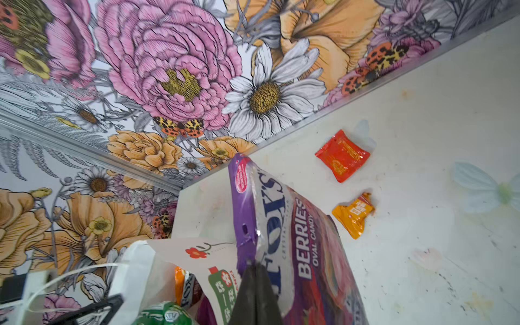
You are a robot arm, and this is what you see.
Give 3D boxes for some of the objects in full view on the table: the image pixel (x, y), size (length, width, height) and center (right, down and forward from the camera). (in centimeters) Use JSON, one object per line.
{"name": "orange wrapped candy", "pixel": [352, 217], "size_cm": [7.7, 6.6, 2.2], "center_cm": [19.8, 9.6, 37.4]}
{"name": "orange wrapped candy", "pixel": [344, 158], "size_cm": [8.8, 8.1, 2.4], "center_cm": [19.6, -1.2, 44.2]}

